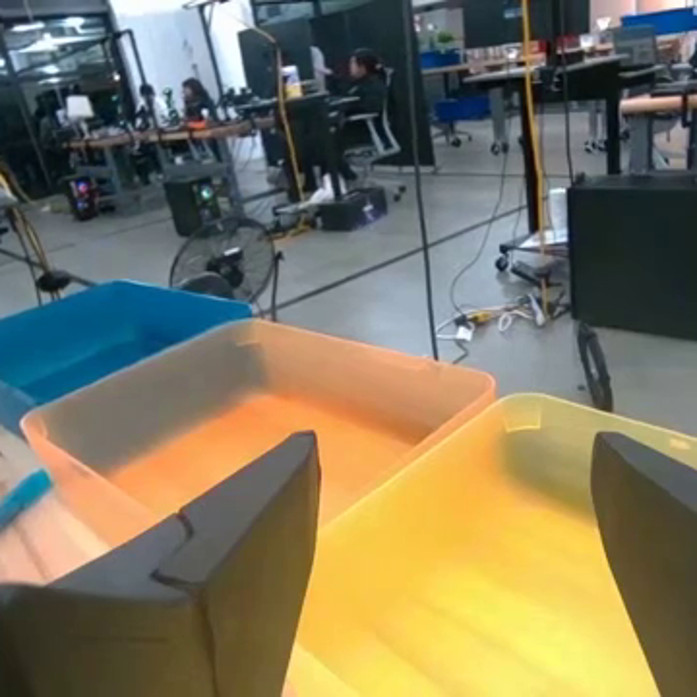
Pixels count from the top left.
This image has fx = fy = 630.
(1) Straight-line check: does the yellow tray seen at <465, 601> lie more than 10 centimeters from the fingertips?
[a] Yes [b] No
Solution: [a]
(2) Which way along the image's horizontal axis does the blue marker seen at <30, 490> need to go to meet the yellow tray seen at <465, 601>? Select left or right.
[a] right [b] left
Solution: [a]
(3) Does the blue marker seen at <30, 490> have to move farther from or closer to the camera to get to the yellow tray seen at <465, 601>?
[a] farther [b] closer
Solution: [b]
